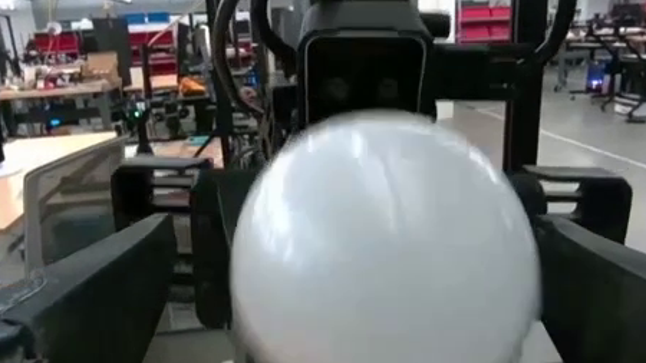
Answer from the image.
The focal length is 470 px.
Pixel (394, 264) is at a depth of 8.3cm.
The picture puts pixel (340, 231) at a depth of 8.5cm.
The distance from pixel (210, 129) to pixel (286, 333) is 327.8cm.
